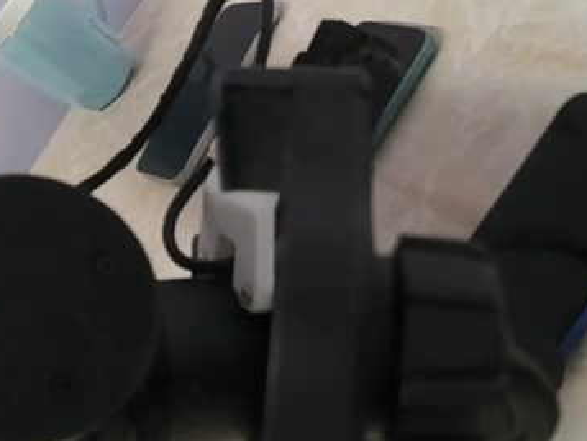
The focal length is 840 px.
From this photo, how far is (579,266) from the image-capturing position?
0.31m

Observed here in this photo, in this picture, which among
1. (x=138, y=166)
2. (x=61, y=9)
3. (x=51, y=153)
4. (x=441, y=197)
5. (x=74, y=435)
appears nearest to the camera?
(x=74, y=435)

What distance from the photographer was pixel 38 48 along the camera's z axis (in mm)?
642

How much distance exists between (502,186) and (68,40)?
0.42 meters

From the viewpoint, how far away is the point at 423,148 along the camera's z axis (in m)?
0.41

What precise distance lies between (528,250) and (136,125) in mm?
399

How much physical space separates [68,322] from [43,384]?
0.01 m

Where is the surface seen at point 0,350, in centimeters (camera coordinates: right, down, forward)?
(-5.6, 2.5, 15.5)

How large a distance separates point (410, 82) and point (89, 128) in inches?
14.64

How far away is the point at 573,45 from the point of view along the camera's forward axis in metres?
0.37

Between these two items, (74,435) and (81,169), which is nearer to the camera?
(74,435)

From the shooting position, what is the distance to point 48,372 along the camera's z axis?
0.518 ft

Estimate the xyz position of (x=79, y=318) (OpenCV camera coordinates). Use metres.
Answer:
(-0.043, 0.020, 0.164)

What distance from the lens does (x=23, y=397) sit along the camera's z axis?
0.506 feet

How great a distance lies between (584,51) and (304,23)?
226mm

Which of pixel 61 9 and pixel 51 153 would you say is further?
pixel 51 153

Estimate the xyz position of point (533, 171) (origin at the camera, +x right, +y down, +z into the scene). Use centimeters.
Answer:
(10.0, -2.0, 34.4)

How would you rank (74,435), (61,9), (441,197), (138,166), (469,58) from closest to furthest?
(74,435) → (441,197) → (469,58) → (138,166) → (61,9)

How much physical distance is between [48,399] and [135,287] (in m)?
0.03

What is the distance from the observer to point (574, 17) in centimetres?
38.1

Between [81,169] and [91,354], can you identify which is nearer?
[91,354]

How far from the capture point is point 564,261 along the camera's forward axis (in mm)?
313

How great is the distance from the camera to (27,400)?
15.4 cm
